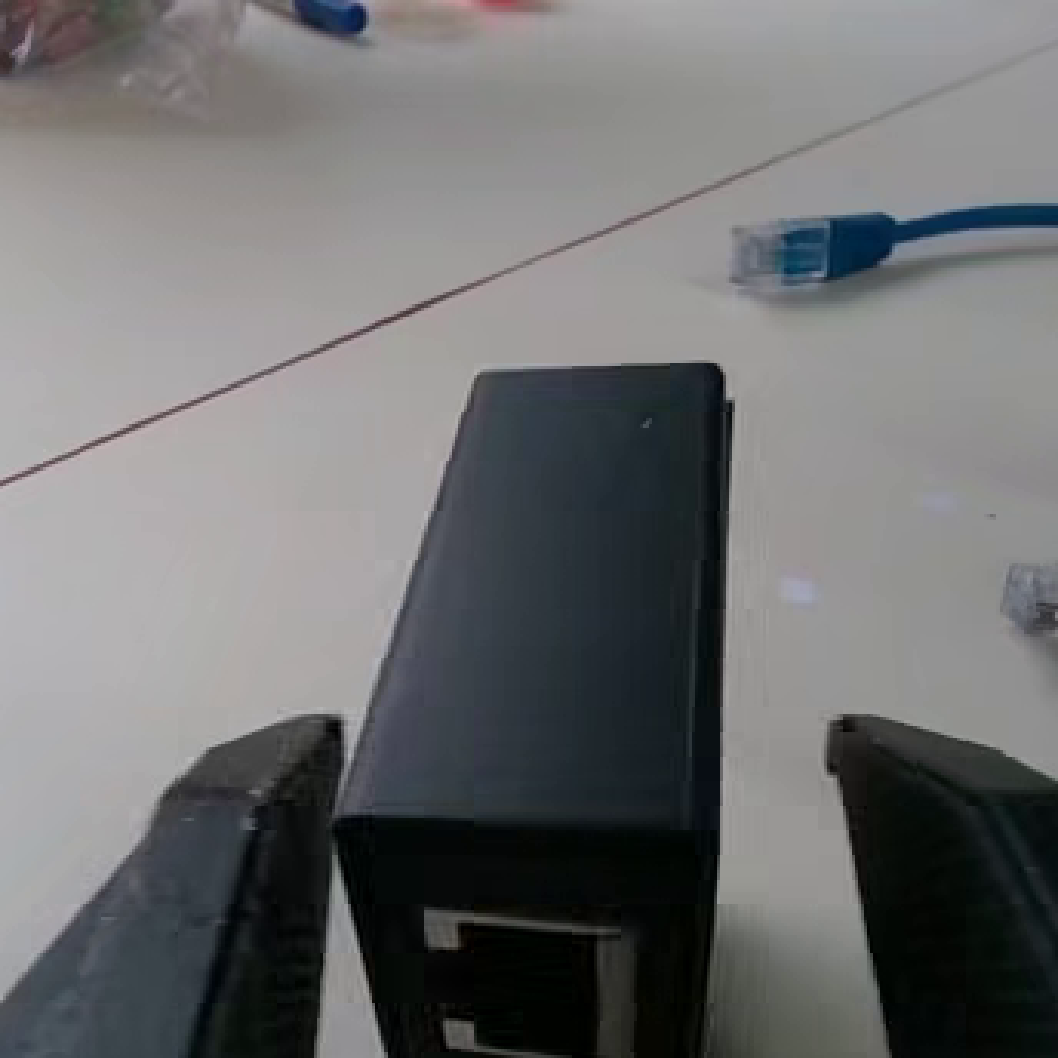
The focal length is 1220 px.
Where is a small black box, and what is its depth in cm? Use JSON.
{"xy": [552, 847], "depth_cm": 7.5}
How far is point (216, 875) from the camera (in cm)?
7.2
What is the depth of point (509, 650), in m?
0.089
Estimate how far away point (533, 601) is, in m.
0.093
